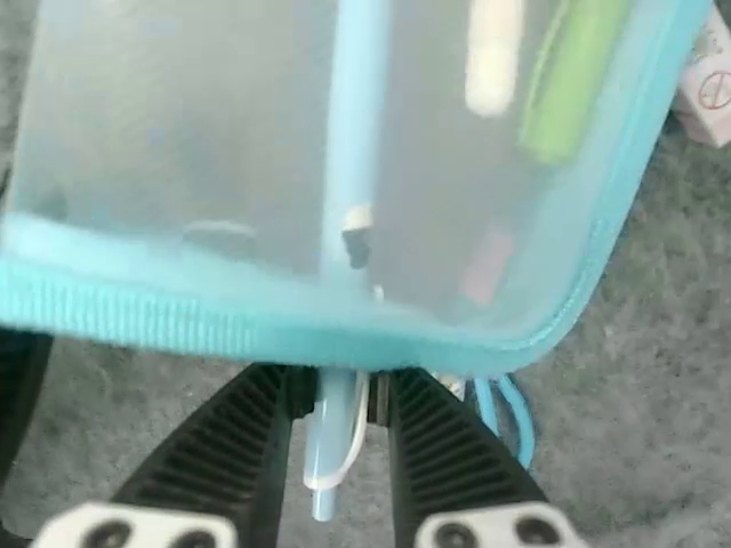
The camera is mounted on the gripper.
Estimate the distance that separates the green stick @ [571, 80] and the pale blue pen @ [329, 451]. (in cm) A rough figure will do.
12 centimetres
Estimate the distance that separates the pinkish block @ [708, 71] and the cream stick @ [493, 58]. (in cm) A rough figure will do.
7 centimetres
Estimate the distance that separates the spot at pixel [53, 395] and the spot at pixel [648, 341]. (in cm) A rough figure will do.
24 centimetres
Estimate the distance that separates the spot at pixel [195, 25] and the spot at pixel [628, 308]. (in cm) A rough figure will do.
17 centimetres
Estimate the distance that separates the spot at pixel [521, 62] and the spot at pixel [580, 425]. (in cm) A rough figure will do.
15 centimetres
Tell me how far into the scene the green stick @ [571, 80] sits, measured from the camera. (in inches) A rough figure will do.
6 inches
